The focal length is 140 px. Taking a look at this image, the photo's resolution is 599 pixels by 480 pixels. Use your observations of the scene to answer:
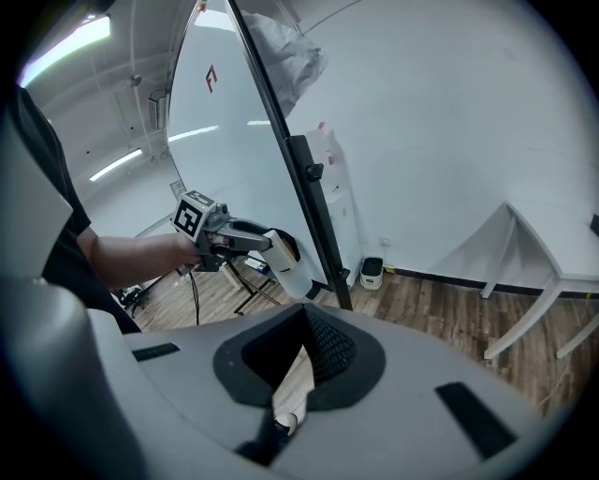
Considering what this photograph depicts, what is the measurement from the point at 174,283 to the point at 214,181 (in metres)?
3.765

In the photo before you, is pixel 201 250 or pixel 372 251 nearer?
pixel 201 250

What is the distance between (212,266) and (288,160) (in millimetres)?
261

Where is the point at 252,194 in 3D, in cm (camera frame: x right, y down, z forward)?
(-12.4, -10.7, 33.3)

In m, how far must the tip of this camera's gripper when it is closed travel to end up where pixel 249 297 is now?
1.634

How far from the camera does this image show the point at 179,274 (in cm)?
296.7

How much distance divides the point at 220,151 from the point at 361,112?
924 mm

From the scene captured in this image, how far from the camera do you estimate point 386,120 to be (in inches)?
25.47

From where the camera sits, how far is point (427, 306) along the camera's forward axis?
0.819 metres

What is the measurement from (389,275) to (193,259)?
1.463 meters

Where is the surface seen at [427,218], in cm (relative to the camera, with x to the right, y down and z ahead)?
(88.7, -13.1, 80.3)

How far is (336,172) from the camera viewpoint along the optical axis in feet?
3.463

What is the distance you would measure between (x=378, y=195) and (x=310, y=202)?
964 millimetres

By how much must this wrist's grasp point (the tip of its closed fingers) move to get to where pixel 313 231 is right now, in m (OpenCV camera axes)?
(0.027, -0.064, 0.145)

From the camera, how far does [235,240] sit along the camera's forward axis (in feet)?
0.796

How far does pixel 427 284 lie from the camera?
95.1 cm

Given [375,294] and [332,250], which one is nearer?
[332,250]

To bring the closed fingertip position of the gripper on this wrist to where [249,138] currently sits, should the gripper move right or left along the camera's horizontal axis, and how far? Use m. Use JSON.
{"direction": "left", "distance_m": 0.095}

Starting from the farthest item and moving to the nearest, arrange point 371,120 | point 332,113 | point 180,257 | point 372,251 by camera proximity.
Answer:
point 372,251 > point 332,113 > point 371,120 > point 180,257

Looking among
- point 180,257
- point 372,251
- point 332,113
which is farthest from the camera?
point 372,251

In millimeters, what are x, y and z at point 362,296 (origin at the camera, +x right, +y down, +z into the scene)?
(538, 525, 1142)

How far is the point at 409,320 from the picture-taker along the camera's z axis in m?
0.813

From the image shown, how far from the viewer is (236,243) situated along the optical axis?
244 millimetres

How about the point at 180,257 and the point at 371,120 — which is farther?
the point at 371,120

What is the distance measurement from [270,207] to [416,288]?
134.3 centimetres

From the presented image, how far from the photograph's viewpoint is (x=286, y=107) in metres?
0.181

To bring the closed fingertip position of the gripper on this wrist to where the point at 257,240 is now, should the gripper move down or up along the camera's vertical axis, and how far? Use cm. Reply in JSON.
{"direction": "up", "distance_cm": 4.7}
